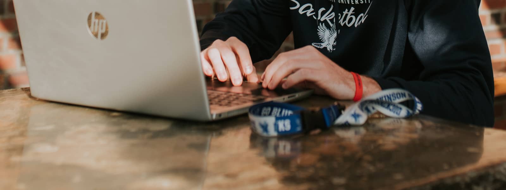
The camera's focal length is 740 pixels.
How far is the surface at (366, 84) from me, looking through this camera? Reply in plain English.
Looks like 1.44 m.

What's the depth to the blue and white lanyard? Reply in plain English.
Somewhere near 1.17 m.

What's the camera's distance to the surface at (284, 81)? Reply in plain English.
Somewhere near 1.43 m.

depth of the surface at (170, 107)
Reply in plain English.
The surface at (170, 107) sits about 1.23 m away.

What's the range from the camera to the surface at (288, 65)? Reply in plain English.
I'd estimate 1.40 m.

